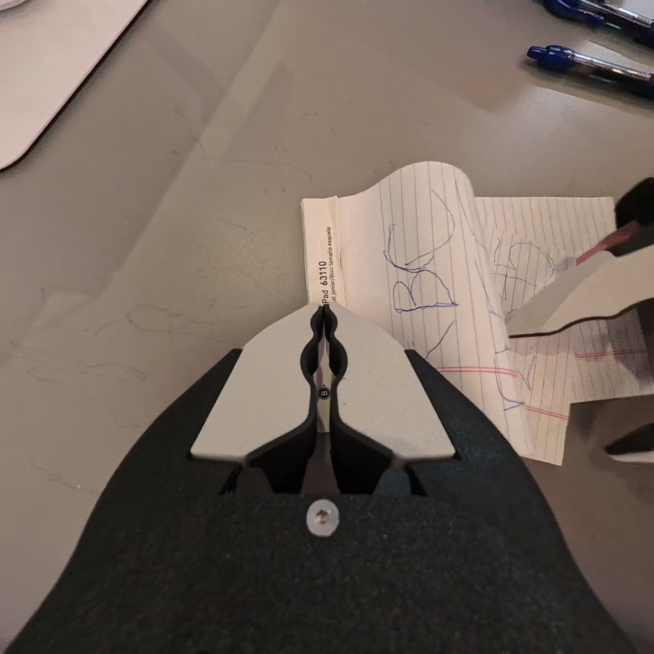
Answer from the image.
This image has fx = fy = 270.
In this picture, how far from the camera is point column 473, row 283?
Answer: about 122 mm
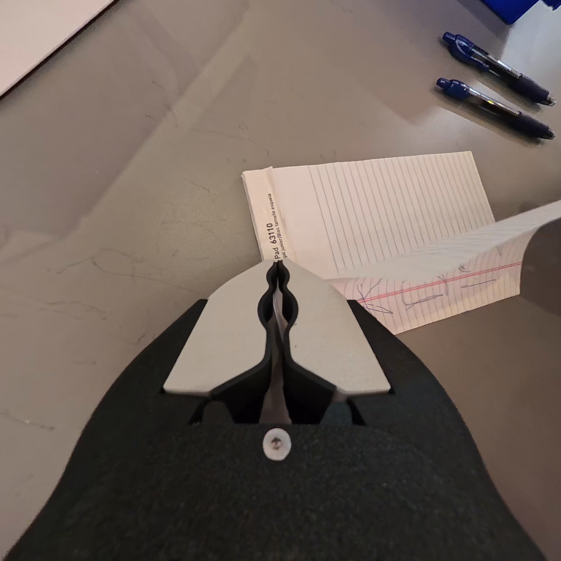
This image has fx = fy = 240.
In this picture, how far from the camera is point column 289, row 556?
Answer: about 36 mm
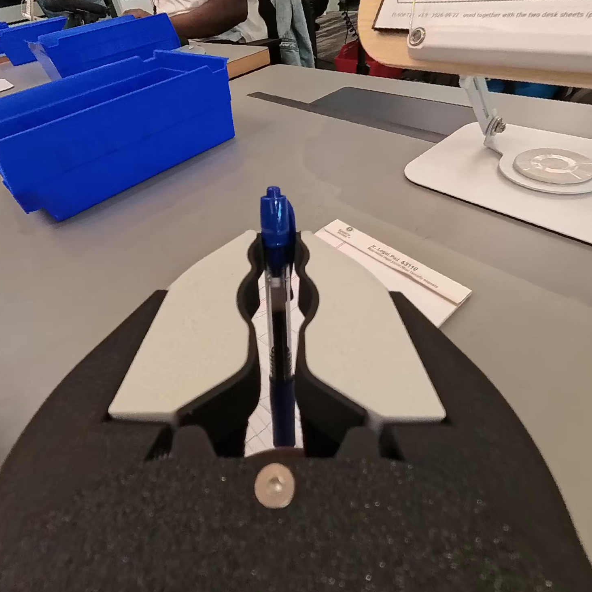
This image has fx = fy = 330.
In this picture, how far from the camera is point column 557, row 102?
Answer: about 407 mm
